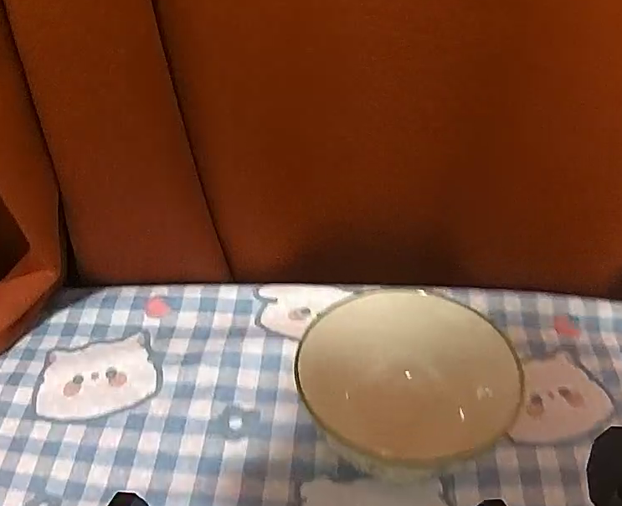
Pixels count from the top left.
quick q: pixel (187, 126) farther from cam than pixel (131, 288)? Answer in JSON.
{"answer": false}
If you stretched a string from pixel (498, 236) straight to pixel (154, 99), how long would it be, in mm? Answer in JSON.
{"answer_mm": 272}
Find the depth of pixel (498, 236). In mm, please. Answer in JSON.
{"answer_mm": 392}
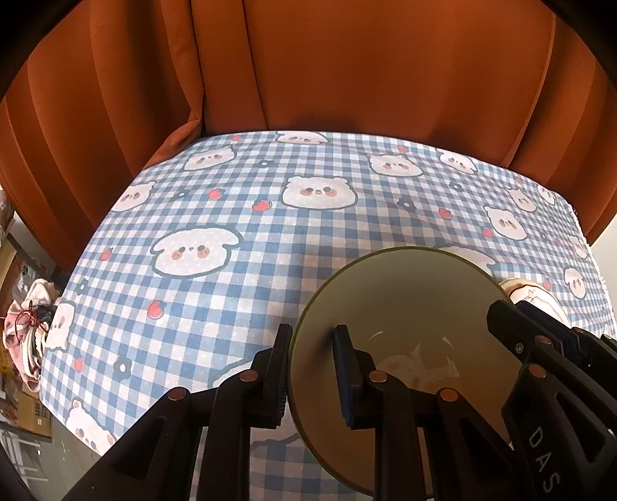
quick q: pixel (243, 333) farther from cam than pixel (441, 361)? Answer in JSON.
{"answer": true}
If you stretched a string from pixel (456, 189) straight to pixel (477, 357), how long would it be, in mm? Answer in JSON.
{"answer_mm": 345}
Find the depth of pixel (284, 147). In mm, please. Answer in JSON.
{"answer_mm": 390}
